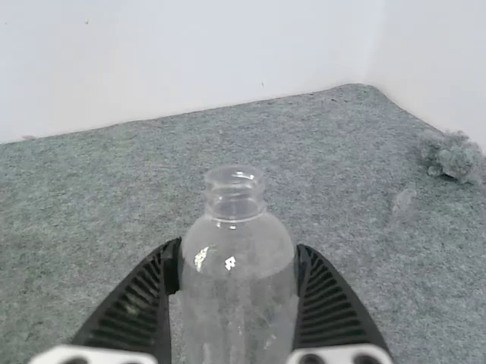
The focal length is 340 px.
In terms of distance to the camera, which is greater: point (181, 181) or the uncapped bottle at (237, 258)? Point (181, 181).
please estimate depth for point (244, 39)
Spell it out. Seventeen inches.
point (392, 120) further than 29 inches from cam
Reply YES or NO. NO.
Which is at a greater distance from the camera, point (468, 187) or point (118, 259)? Point (468, 187).
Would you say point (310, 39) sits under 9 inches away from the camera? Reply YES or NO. NO.
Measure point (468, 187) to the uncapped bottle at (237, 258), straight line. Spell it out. Thirteen inches.
